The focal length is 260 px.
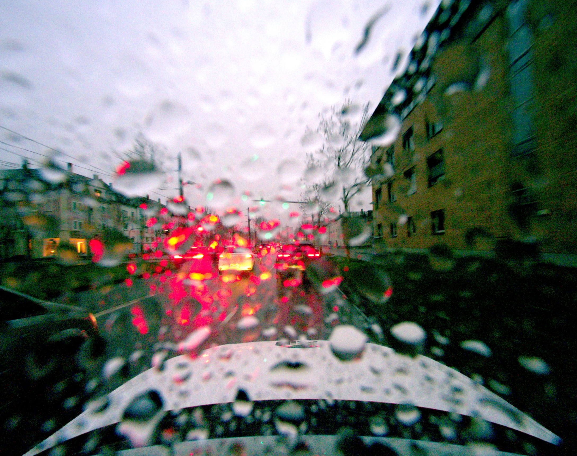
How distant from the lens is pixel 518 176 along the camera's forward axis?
11167 mm

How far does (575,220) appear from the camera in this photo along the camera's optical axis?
28.1 feet

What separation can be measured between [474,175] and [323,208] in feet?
54.9

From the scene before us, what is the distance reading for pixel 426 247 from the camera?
18180mm

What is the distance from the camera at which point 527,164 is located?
1194 cm

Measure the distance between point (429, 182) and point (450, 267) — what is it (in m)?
9.06

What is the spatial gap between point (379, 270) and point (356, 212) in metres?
39.3

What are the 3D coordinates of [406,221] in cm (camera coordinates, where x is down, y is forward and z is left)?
(-49, 2146, -991)

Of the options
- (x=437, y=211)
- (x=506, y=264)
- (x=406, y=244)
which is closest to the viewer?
(x=506, y=264)

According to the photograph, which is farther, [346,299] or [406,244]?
[406,244]

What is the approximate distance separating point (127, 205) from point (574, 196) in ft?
243

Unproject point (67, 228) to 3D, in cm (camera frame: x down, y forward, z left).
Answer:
(26, 4706, 3970)

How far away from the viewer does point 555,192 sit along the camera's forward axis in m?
9.21

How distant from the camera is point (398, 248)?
76.2 ft

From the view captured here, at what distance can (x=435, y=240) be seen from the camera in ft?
56.0

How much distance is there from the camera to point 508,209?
11.2 metres

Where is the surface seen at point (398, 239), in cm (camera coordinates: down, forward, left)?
(104, 2312, -999)

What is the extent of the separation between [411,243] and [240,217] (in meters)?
37.5

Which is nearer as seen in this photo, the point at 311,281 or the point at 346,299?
the point at 346,299

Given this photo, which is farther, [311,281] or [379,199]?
[379,199]

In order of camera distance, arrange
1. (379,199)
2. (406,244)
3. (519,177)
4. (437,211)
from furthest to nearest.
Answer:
(379,199), (406,244), (437,211), (519,177)

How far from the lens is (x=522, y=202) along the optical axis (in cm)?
1197

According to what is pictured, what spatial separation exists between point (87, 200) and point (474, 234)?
207ft
